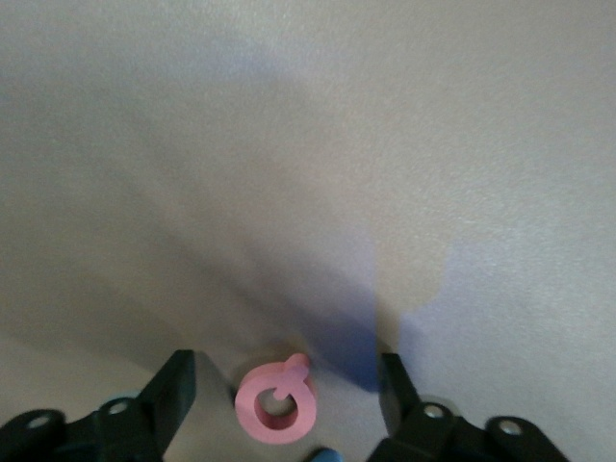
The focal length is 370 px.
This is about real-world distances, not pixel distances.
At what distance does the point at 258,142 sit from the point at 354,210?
1.68 inches

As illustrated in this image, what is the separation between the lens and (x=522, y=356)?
14.6 centimetres

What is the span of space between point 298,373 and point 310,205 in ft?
0.213

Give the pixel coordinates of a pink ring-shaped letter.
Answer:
(275,405)

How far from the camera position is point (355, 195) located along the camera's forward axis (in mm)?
137

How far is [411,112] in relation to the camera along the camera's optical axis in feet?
0.427

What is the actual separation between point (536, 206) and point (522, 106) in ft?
0.118

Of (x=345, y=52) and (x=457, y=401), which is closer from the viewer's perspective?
(x=345, y=52)

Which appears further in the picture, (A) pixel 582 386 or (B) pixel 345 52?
(A) pixel 582 386

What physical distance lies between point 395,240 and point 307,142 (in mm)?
48

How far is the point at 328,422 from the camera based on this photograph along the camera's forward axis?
155 millimetres

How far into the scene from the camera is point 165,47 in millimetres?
129

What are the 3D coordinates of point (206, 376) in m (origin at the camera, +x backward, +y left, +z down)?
(-0.153, 0.043, 0.058)

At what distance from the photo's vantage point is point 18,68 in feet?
0.434

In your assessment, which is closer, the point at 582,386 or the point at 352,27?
the point at 352,27

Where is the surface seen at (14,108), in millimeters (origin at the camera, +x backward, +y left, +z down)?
(-135, 108, -46)

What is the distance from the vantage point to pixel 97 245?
0.472 feet

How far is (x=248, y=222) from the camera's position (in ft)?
0.460
